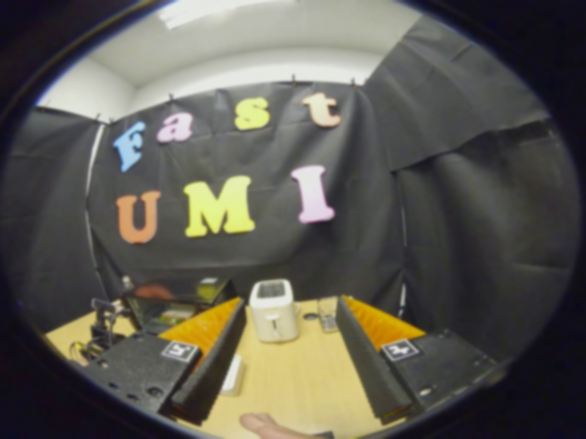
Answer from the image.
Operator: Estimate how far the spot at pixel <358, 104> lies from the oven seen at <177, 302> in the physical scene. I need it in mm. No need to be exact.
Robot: The distance separating the oven seen at <177, 302> and the spot at pixel <358, 104> is roughly 1337 millimeters.
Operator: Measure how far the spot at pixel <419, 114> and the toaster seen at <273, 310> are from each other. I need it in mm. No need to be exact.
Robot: The spot at pixel <419, 114> and the toaster seen at <273, 310> are 970 millimeters apart.
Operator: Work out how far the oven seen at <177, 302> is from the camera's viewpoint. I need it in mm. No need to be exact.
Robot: By my estimate, the oven seen at <177, 302> is 433 millimeters from the camera.
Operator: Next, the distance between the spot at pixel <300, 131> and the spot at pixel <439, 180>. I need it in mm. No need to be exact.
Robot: distance from the spot at pixel <300, 131> to the spot at pixel <439, 180> is roughly 711 millimeters
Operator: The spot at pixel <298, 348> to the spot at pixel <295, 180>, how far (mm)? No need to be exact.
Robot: The distance from the spot at pixel <298, 348> to the spot at pixel <295, 180> is 784 millimeters.
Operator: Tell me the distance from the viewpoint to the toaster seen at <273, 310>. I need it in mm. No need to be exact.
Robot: The depth of the toaster seen at <273, 310> is 487 millimeters.
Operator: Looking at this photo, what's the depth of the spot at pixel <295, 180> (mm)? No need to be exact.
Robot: The estimated depth of the spot at pixel <295, 180> from the camera is 916 millimeters.
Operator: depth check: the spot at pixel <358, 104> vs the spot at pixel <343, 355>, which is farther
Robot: Measured from the camera, the farther of the spot at pixel <358, 104> and the spot at pixel <343, 355> is the spot at pixel <358, 104>.
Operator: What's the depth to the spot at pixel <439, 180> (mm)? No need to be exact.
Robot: The scene depth at the spot at pixel <439, 180> is 579 millimeters.
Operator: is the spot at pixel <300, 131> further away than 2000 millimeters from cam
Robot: no
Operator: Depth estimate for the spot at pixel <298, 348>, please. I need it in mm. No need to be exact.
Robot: From the lens, the spot at pixel <298, 348> is about 459 millimeters away.
